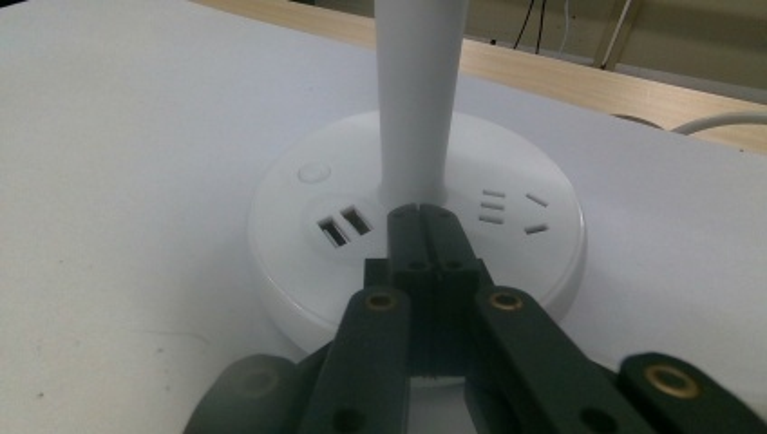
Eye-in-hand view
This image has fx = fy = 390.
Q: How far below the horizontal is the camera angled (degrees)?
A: Approx. 46°.
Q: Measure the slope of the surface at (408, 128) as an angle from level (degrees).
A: Approx. 86°.
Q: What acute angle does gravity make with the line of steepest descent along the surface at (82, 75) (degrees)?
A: Approx. 90°.
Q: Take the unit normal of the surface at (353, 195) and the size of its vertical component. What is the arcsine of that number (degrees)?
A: Approx. 89°.
